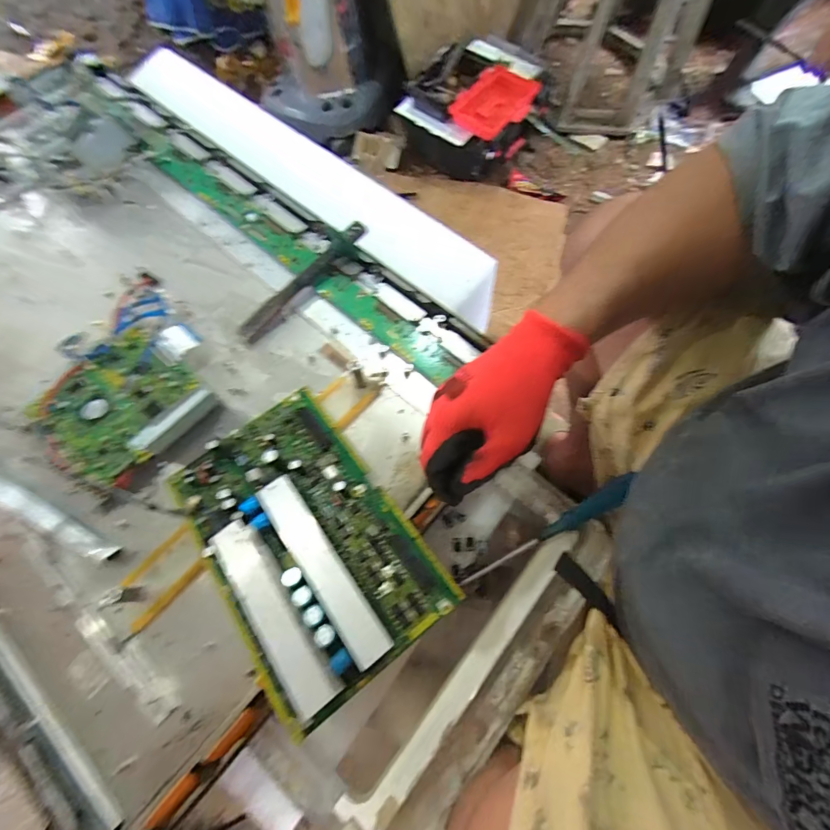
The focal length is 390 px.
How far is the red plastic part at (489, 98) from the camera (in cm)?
94.3
